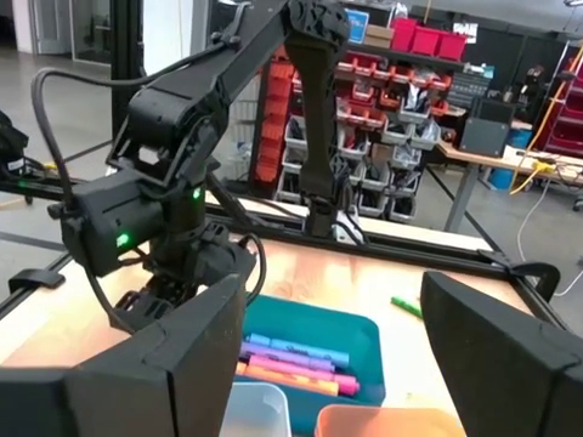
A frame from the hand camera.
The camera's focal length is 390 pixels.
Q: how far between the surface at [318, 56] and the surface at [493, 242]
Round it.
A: Approx. 2.92 m.
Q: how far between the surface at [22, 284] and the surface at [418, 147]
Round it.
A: Approx. 2.05 m.
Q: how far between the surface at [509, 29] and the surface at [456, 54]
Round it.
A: Approx. 2.87 m.
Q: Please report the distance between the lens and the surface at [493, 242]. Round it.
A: Approx. 2.97 m.
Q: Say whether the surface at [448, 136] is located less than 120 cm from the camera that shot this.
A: No.
